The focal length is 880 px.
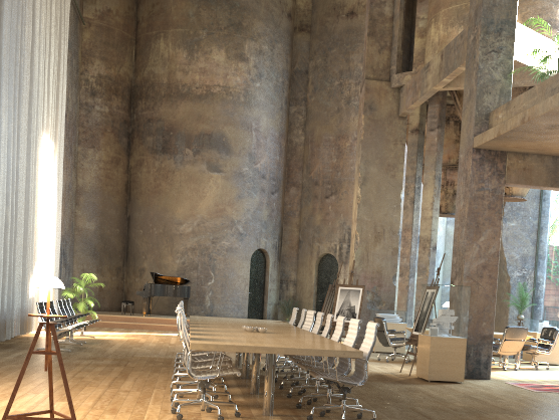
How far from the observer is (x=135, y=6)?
29.9 meters

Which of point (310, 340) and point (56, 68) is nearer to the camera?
point (310, 340)

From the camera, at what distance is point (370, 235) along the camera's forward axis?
21611 mm

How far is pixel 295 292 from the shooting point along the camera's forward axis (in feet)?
97.6

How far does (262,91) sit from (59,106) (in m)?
7.72

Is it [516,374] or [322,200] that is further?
[322,200]

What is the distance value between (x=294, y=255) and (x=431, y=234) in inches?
377

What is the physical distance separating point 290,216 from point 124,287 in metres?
5.91

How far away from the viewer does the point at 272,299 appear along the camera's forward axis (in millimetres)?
28961

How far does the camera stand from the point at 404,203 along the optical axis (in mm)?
22928

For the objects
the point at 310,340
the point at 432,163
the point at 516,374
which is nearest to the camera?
the point at 310,340

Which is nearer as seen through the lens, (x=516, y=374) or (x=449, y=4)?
(x=516, y=374)

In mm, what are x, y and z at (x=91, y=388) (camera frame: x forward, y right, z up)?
(10430, -2219, -2095)

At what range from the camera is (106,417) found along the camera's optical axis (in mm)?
8208

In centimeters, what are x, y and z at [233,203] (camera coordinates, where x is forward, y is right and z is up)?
(2795, -141, 17)

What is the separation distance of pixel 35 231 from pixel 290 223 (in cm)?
1183

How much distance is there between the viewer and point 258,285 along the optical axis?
28.6 meters

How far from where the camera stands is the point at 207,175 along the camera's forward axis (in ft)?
91.3

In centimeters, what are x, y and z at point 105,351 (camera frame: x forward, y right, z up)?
(1623, -317, -257)

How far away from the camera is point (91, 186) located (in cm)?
2792

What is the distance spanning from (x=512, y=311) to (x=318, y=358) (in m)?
11.3

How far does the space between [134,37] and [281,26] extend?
184 inches

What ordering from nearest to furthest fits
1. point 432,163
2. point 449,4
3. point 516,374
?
point 516,374, point 449,4, point 432,163
